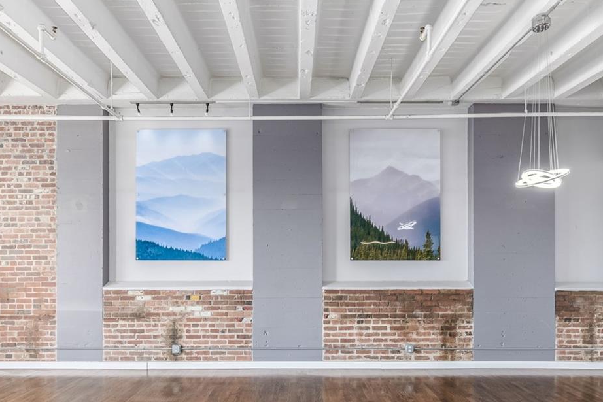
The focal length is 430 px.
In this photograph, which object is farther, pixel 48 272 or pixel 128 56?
pixel 48 272

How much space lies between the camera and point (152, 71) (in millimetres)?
5287

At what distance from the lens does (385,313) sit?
5448 mm

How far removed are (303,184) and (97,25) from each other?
9.20 ft

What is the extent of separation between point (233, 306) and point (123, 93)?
9.62 ft

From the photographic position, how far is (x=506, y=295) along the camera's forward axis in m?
5.49

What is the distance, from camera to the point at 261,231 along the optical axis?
5.58m

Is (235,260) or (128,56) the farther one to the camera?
(235,260)

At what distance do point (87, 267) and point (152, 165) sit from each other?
1.57 meters

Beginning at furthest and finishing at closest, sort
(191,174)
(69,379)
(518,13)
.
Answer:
(191,174), (69,379), (518,13)

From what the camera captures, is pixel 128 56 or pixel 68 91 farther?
pixel 68 91

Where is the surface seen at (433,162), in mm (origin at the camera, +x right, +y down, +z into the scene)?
(1752, -475, 5903)

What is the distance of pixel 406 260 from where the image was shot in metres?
5.71

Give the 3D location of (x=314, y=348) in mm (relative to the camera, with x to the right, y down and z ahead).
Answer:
(166, 1902, 5352)

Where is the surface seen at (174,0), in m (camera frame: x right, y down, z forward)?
(-1.09, -1.67, 3.96)

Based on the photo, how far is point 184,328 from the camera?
17.7ft

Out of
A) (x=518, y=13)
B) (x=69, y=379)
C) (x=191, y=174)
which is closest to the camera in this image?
(x=518, y=13)

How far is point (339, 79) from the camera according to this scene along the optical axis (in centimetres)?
562

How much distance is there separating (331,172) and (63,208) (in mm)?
3527

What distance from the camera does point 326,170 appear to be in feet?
19.4

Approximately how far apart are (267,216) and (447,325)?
8.93 feet

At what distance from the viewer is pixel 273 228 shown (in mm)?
5591

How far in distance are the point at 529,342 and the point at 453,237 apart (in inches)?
64.4
